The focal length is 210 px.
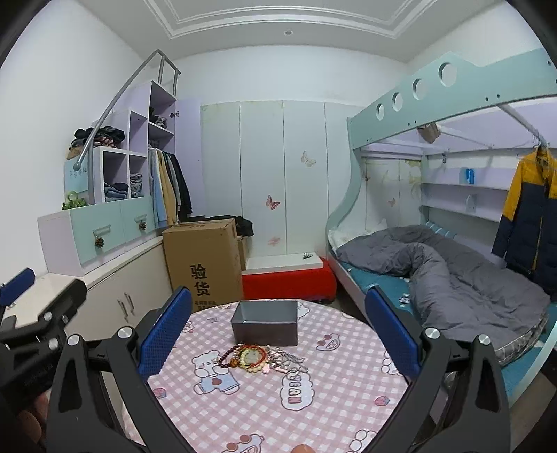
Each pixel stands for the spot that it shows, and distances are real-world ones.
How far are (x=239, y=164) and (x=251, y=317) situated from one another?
1.563 m

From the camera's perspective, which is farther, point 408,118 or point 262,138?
point 262,138

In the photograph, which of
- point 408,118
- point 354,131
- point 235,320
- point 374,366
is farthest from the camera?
point 354,131

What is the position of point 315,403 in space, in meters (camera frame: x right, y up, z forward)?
(0.062, -0.291, 0.263)

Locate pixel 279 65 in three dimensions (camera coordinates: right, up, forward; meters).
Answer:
(0.012, 1.592, 1.684)

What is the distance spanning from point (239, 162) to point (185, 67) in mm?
1263

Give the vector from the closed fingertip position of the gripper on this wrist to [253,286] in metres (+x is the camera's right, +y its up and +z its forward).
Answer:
(-0.197, -0.442, 1.539)

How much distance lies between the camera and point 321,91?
175.5 cm

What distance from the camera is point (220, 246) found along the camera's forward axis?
123.8 cm

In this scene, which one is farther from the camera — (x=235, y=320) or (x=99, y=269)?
(x=99, y=269)

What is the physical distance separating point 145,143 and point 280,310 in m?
1.395

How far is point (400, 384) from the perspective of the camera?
26.0 centimetres

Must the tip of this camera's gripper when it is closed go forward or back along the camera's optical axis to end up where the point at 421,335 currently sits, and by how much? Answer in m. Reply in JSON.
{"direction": "back", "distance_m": 0.067}

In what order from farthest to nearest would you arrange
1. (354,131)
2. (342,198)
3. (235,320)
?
(342,198) > (354,131) > (235,320)

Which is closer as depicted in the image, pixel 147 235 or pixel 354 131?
pixel 147 235

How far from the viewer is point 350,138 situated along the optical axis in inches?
71.73

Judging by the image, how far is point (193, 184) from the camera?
69.33 inches

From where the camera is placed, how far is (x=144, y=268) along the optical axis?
1.004 metres

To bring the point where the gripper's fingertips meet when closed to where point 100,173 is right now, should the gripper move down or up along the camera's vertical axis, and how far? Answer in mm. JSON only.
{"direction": "up", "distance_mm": 303}

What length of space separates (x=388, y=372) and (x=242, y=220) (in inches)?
59.33

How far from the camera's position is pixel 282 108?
1.761 m

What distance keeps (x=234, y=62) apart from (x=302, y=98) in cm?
79.3

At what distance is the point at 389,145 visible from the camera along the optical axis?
5.965 feet

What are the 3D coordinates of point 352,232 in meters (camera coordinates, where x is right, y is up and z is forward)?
(0.707, -0.050, 1.965)

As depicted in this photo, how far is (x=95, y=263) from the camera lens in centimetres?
71.8

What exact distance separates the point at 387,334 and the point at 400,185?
226.8 centimetres

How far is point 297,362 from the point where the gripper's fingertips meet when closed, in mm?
339
